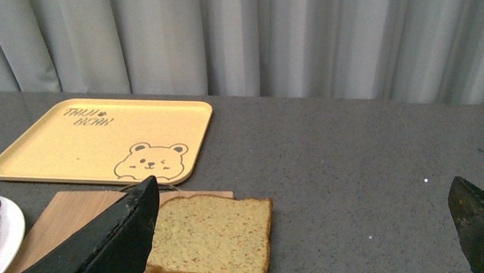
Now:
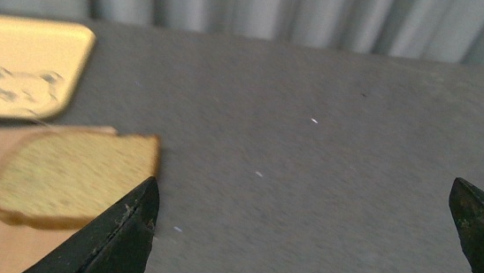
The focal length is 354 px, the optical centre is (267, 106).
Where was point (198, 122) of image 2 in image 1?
[306, 185]
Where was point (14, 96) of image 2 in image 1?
[154, 166]
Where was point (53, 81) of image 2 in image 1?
[182, 151]
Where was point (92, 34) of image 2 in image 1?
[211, 108]
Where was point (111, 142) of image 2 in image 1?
[231, 205]
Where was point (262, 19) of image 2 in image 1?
[361, 80]
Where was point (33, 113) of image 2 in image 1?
[168, 180]
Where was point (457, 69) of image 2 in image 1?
out of view
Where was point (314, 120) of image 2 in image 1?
[426, 180]
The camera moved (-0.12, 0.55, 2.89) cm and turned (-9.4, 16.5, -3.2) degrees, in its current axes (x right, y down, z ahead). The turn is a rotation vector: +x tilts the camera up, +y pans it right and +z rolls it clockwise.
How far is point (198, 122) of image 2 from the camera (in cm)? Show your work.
Same point in image 1: (306, 185)
Lens distortion: small
Without the rotation = (306, 185) rotated by (9.4, -16.5, 3.2) degrees = (200, 125)
Disparity in y = 125 - 122 = 3 px, too small to triangulate
Depth: about 48.5 cm
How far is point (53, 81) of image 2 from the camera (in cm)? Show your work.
Same point in image 1: (182, 151)
Lens distortion: small
Without the rotation = (182, 151) rotated by (9.4, -16.5, 3.2) degrees = (62, 86)
Disparity in x = 62 - 53 = 9 px, too small to triangulate
Depth: about 48.1 cm
